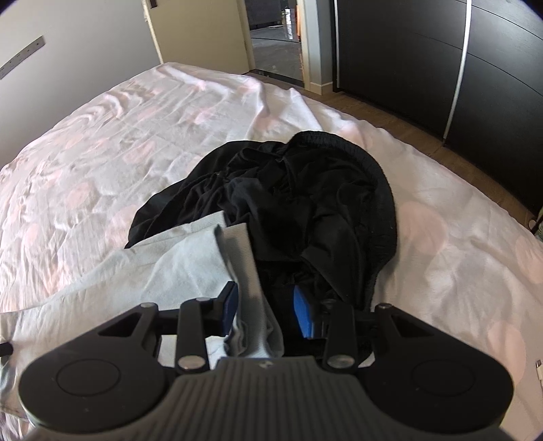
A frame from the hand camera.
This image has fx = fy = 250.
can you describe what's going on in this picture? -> a two-fingered black gripper is held over a bed with a pale, pink-patterned sheet. a pale grey-blue garment and a crumpled black one are lying on the bed. past the bed there's a strip of wooden floor and some dark panels.
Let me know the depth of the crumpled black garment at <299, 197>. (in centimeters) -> 27.0 cm
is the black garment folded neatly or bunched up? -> bunched up
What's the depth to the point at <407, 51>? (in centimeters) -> 87.0 cm
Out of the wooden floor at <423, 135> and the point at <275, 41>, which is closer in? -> the wooden floor
